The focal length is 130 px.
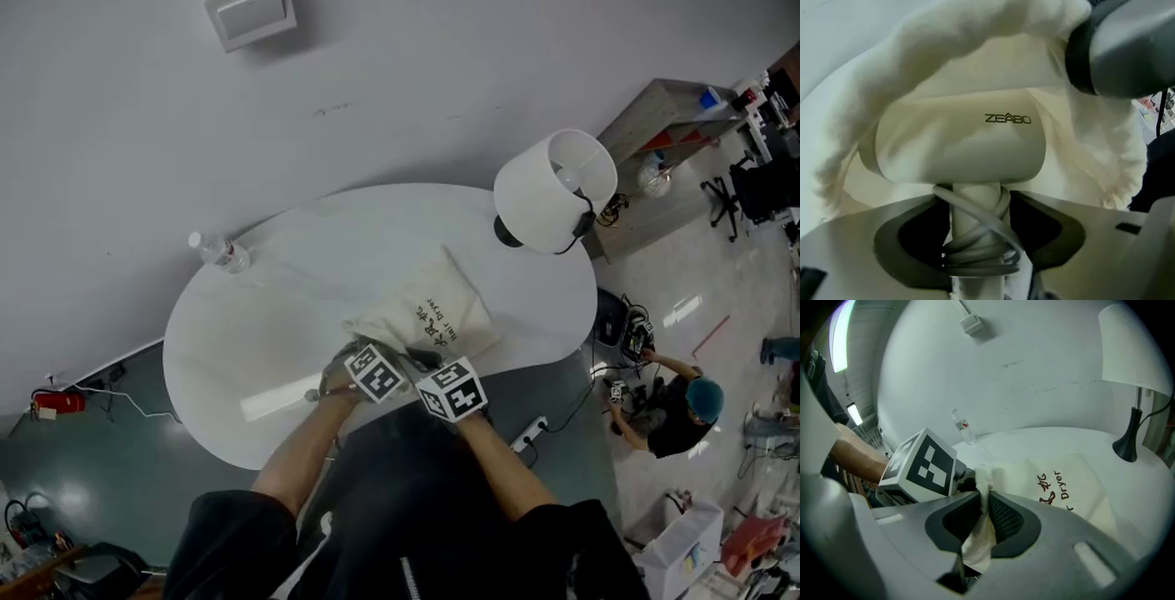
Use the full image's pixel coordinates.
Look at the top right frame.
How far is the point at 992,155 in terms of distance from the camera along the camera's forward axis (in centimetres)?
7.2

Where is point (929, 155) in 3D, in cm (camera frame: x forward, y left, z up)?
(6.8, 3.2, -0.4)

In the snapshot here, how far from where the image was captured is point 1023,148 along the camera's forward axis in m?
0.073

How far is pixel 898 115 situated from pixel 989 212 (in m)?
0.078

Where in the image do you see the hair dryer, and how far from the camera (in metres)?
(961, 142), 0.068 metres

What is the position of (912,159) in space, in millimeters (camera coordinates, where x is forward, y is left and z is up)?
(67, 42, -6)

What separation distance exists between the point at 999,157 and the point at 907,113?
0.192 ft

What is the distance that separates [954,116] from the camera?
0.067 metres

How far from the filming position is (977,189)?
3.04 inches

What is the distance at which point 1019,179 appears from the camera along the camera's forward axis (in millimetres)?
80

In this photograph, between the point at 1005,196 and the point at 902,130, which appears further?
the point at 1005,196

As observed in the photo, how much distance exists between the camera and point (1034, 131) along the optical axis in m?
0.073

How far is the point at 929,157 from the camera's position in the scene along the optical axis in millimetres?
68

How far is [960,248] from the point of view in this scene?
0.070 m

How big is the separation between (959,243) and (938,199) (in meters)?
0.030

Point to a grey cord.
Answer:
[980,249]

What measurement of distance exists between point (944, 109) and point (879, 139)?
0.045 metres
